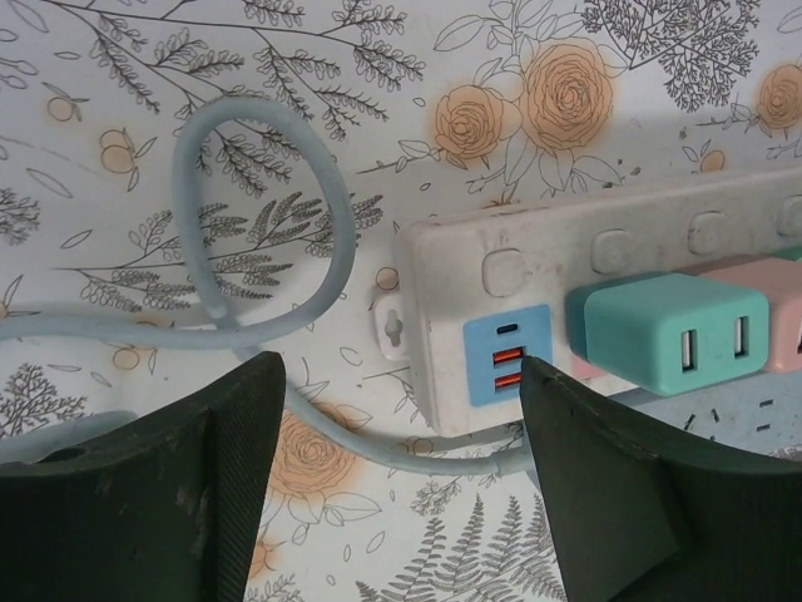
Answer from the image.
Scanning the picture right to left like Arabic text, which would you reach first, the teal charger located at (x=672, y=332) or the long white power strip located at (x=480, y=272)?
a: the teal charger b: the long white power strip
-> a
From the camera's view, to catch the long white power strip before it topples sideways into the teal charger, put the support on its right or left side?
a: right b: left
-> a
